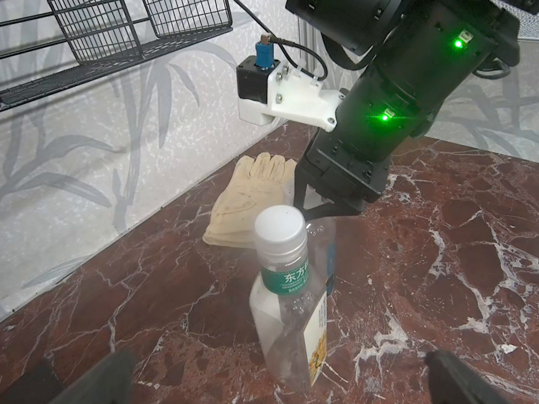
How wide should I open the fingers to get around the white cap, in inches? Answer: 1.5 inches
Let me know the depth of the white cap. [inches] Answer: 8.7 inches
